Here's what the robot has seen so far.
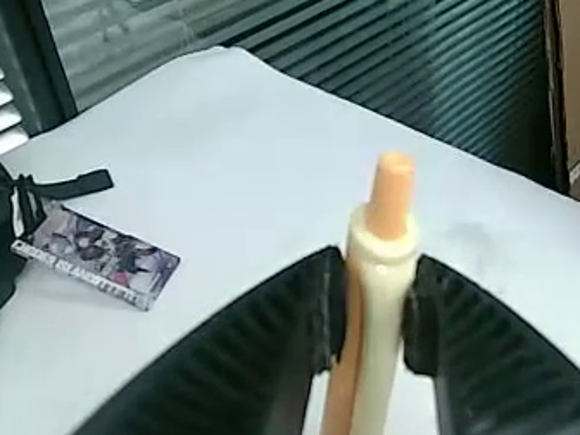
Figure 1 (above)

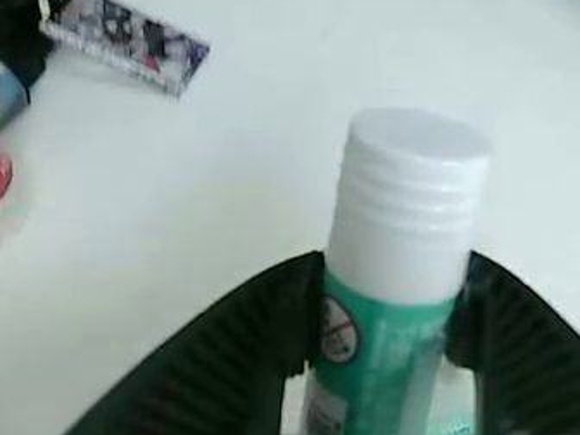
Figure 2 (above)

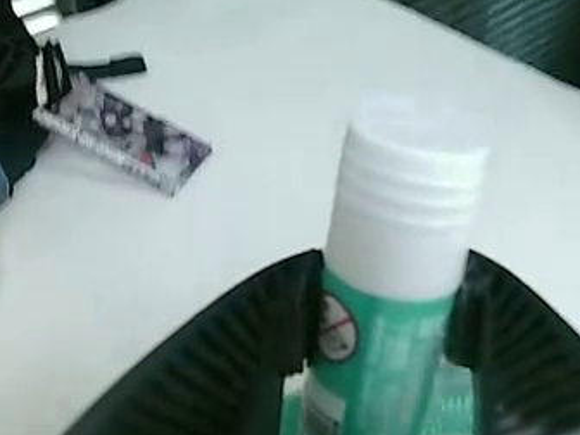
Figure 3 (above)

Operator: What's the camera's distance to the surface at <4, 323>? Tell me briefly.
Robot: That's 44.5 centimeters.
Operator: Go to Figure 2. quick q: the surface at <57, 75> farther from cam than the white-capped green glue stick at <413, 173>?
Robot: Yes.
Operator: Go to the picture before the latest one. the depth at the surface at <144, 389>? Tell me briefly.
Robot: 10.4 centimeters, roughly.
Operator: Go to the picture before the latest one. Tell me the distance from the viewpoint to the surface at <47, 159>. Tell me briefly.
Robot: Approximately 52.4 centimeters.
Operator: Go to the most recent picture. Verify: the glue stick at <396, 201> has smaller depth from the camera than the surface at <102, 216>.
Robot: Yes.
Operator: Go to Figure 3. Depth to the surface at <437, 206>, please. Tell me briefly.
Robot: 11.9 centimeters from the camera.
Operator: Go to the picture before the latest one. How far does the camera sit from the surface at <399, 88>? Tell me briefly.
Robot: I'd say 51.4 centimeters.
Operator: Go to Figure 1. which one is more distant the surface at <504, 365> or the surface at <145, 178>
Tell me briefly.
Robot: Farther: the surface at <145, 178>
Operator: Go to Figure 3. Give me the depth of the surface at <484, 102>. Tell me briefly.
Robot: It's roughly 53.7 centimeters from the lens.
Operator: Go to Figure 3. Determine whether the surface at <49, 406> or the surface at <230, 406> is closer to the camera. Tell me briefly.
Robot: the surface at <230, 406>
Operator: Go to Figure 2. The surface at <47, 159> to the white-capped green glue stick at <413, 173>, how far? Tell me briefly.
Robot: About 44.3 centimeters.
